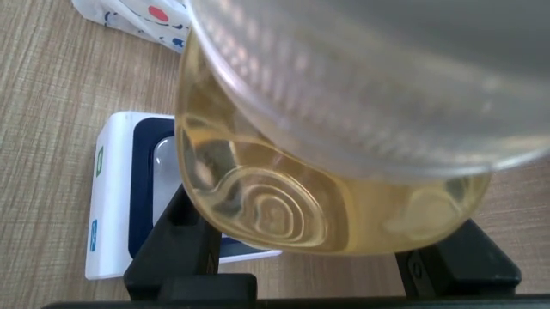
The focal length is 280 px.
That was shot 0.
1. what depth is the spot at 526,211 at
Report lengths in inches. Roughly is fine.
12 inches
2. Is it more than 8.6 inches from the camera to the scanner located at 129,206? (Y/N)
N
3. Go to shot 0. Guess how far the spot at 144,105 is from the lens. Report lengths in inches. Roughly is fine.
9 inches
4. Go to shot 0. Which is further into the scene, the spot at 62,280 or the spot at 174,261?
the spot at 62,280
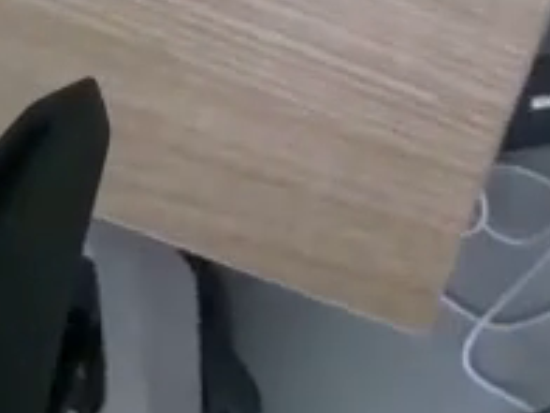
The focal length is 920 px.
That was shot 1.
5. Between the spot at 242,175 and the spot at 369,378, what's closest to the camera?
the spot at 242,175
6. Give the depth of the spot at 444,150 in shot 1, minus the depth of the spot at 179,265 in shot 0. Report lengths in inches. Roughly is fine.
10 inches
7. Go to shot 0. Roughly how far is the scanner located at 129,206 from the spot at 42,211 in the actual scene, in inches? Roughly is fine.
3 inches
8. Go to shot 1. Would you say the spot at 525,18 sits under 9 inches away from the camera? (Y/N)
N
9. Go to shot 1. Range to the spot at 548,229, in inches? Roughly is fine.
39 inches
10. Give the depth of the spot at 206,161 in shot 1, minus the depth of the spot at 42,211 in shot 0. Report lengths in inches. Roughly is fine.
6 inches
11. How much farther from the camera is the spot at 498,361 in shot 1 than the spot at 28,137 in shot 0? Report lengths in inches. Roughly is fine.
33 inches
